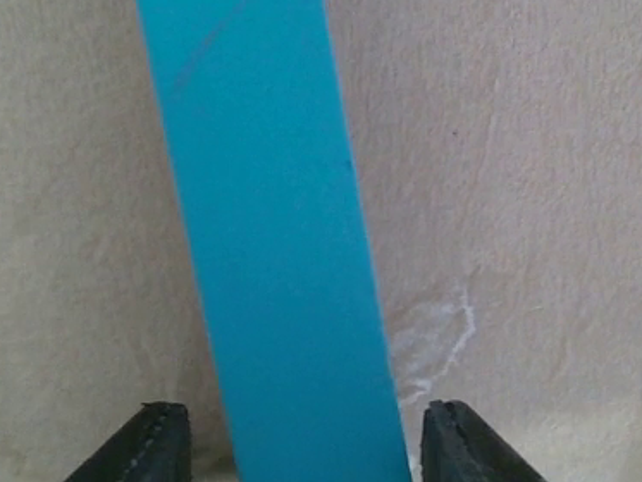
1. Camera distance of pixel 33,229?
94 millimeters
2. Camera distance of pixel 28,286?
95 millimeters
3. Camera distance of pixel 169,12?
76 millimeters
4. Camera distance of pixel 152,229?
98 millimeters
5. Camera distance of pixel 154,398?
101 millimeters
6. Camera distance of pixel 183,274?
100 millimeters
